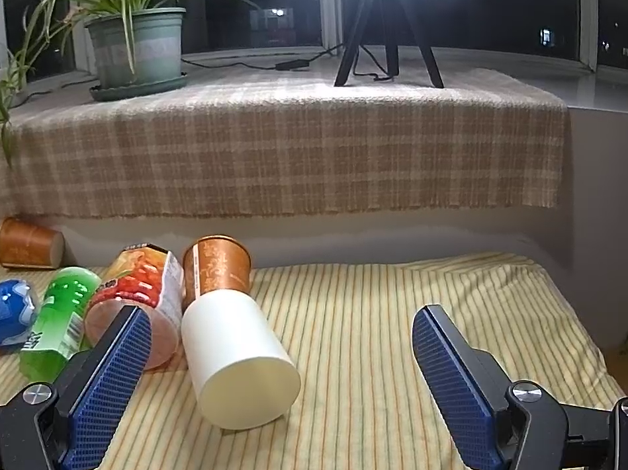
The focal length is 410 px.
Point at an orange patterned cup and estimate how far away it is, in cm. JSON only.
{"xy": [216, 268], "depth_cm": 36.4}
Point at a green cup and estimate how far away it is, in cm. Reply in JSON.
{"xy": [60, 321], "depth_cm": 29.8}
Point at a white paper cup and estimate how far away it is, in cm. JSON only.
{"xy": [239, 361], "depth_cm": 23.9}
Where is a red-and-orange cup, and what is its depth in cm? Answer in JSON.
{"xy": [141, 291], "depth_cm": 30.0}
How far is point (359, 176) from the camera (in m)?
0.434
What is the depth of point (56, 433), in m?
0.065
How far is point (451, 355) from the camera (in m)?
0.087
